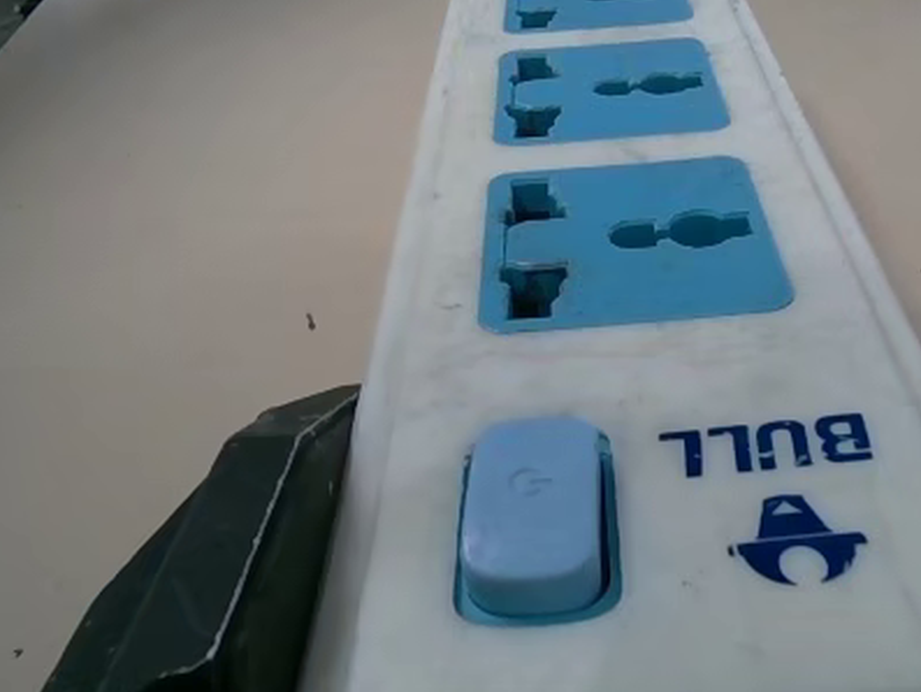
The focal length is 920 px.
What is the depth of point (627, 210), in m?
0.107
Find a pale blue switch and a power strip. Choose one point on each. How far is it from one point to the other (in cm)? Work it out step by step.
Pale blue switch: pixel (532, 553), depth ≈ 6.5 cm
Power strip: pixel (678, 551), depth ≈ 6.8 cm
Difference across the image ≈ 1.1 cm
Depth difference = 6.8 − 6.5 = 0.3 cm
Distance = √(difference across the image² + depth difference²) = √(1.1² + 0.3²) = 1.1 cm
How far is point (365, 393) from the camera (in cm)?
8.5
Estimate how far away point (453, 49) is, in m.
0.149
